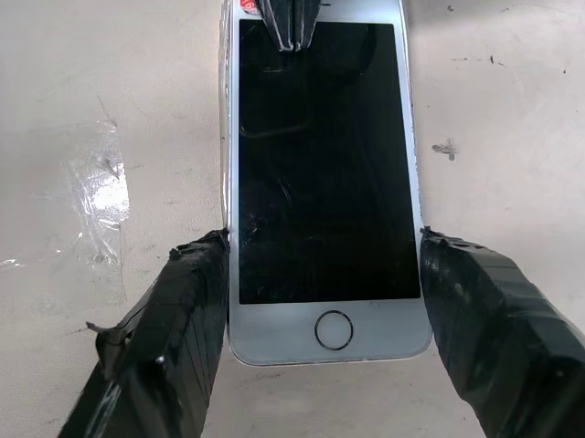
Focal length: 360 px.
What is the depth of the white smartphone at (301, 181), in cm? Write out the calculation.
Physical size ≈ 5.6 cm
Edge pixels: (224, 184), (417, 178)
Size in the image = √((417 - 224)² + (184 - 178)²) = 193 px
Depth = focal length · physical size / size in the image = 360 · 5.6 / 193 = 10.4 cm
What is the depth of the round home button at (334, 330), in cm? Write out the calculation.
Physical size ≈ 1.0 cm
Edge pixels: (334, 310), (334, 349)
Size in the image = 349 - 310 = 39 px
Depth = focal length · physical size / size in the image = 360 · 1.0 / 39 = 9.2 cm
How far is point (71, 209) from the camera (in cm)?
10.7
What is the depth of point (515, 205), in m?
0.12
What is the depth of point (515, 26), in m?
0.13
